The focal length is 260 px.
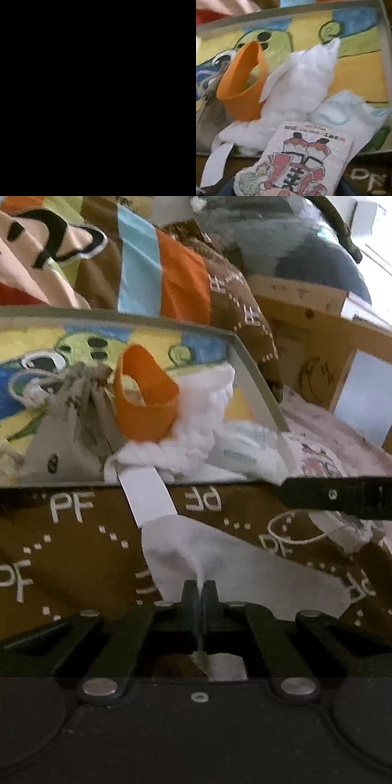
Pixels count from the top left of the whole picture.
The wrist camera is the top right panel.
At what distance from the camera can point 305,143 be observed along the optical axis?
0.144 metres

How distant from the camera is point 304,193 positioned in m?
0.119

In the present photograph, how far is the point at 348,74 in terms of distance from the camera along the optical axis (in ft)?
0.898

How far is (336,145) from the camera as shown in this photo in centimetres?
14.3

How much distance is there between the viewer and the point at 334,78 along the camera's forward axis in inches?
10.79
